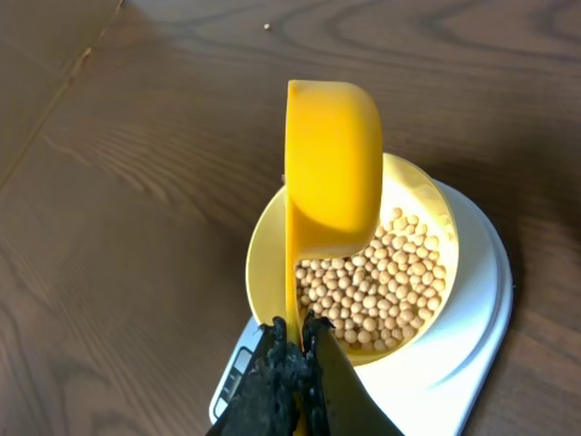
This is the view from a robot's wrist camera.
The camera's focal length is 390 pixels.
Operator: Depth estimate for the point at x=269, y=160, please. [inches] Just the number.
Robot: 15.2
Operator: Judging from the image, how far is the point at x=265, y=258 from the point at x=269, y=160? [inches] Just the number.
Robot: 6.5
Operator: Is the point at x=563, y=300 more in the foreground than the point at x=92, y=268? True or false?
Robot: True.
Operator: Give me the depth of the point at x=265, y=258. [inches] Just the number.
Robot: 9.5
